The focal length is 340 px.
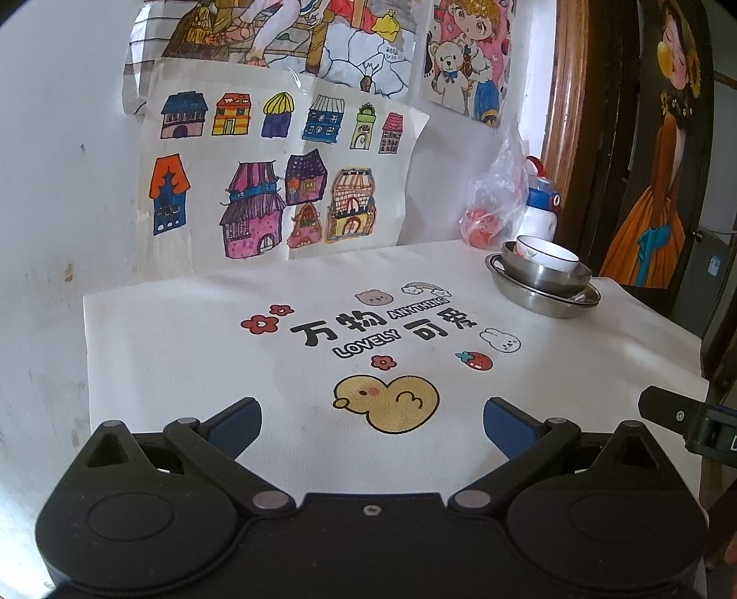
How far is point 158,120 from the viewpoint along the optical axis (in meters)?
0.241

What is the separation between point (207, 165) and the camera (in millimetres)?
300

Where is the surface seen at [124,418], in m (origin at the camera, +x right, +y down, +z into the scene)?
(-0.147, 0.060, 0.160)

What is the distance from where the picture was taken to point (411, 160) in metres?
0.484

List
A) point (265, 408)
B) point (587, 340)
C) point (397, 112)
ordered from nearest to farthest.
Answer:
1. point (265, 408)
2. point (587, 340)
3. point (397, 112)

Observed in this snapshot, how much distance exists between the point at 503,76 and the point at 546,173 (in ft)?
0.742

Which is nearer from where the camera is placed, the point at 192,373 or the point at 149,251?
the point at 192,373

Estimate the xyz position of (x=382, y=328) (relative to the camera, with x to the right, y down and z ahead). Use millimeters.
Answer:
(9, 10, 302)

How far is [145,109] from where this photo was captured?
0.226 metres

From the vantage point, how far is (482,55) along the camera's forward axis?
0.469 metres

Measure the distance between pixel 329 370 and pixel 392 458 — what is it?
3.33 inches

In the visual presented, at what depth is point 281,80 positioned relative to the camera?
300 mm

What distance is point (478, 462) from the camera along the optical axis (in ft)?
0.588

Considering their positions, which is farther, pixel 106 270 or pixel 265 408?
pixel 106 270

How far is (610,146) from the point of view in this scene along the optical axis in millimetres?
661

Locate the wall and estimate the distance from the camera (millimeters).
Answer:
(434, 165), 519 millimeters

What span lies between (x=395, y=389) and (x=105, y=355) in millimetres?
220

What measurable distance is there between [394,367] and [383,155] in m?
0.328
